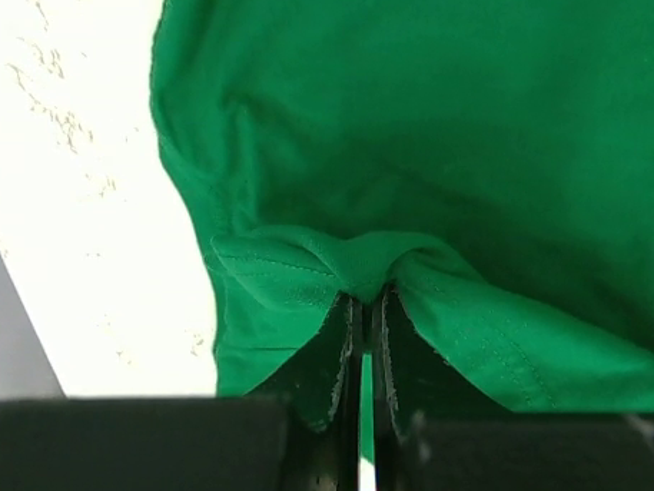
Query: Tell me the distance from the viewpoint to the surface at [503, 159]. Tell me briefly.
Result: Relative to the camera, the surface at [503, 159] sits at a depth of 18.0 centimetres.
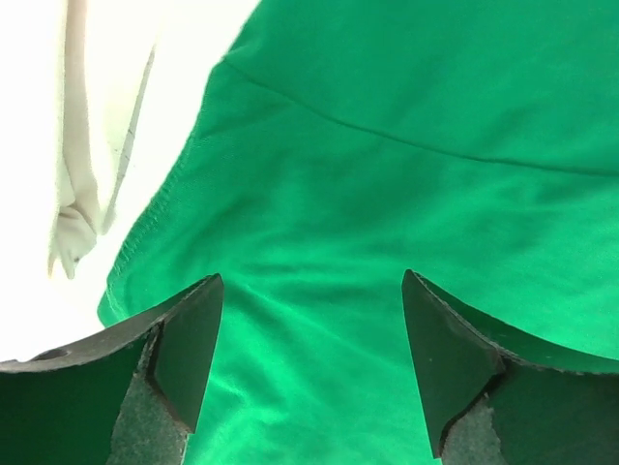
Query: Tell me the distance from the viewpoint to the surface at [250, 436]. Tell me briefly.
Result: Relative to the camera, the surface at [250, 436] sits at a depth of 23.7 centimetres.
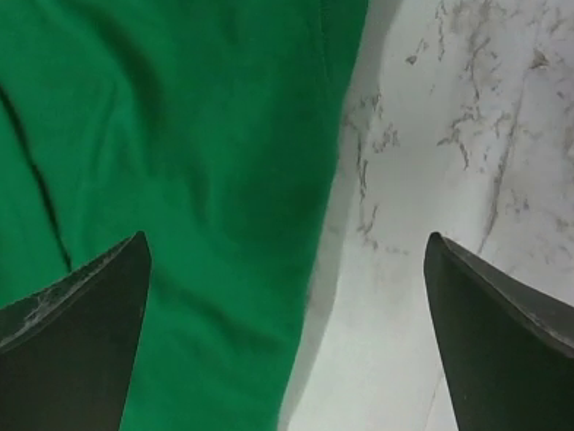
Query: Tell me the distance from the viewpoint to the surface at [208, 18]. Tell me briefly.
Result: Relative to the camera, the surface at [208, 18] sits at a depth of 16.9 centimetres.
